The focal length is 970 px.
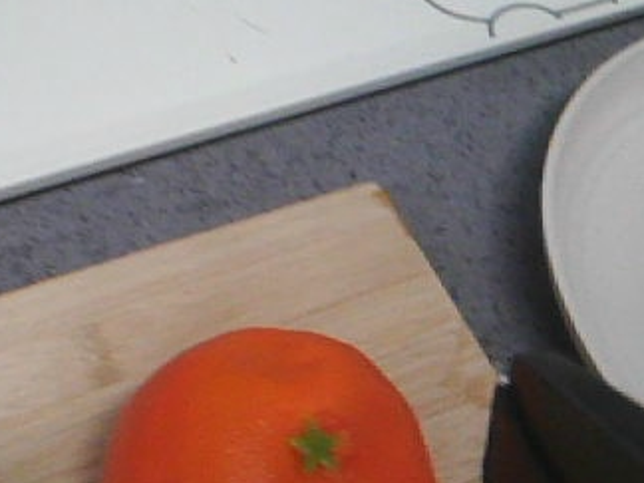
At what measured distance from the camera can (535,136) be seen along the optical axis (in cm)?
34.1

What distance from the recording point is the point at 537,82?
355 millimetres

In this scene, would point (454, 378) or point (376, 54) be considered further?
point (376, 54)

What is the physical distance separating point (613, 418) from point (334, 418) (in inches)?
4.18

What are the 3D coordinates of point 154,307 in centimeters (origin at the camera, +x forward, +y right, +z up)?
(26.0, -4.5, -1.8)

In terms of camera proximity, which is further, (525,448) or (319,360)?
(319,360)

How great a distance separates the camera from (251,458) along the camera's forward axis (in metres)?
0.188

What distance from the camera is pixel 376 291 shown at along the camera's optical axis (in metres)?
0.275

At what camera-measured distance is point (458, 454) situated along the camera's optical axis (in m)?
0.256

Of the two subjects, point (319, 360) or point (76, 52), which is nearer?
point (319, 360)

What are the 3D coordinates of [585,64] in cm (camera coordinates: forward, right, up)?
(36.4, 9.4, 6.4)

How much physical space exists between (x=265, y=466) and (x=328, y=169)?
143 mm

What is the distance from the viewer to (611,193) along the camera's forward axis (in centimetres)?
32.9

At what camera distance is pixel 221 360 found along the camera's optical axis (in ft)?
0.671

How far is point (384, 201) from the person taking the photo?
11.48 inches

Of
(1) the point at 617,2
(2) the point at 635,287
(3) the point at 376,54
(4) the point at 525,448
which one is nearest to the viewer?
(4) the point at 525,448

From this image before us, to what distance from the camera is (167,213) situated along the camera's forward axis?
0.293 m

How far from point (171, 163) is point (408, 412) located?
12.7 centimetres

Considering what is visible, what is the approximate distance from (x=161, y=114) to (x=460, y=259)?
10.4 cm

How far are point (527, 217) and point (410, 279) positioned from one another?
0.199ft

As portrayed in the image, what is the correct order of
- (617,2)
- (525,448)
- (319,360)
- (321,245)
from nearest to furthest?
(525,448)
(319,360)
(321,245)
(617,2)

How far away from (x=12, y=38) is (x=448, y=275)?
161mm

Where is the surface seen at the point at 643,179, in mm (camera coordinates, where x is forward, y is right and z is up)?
(335, 104, 21)
